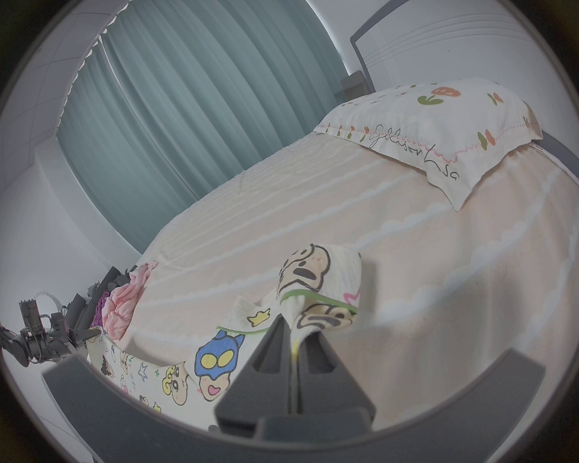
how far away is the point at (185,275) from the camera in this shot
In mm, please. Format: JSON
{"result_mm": 302}
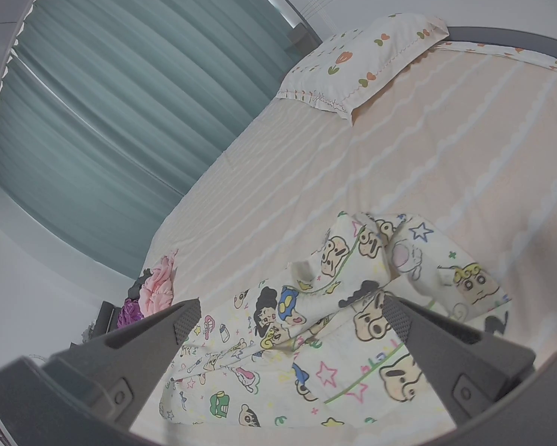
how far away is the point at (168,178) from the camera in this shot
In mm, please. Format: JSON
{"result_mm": 1567}
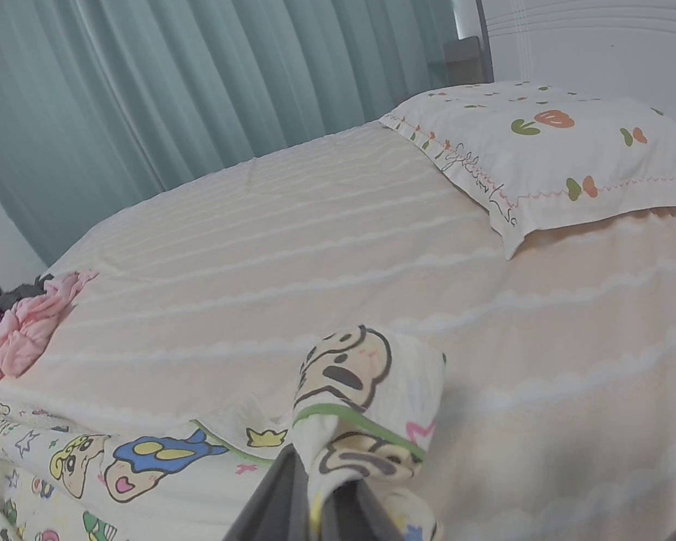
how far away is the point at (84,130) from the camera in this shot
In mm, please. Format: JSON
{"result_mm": 1155}
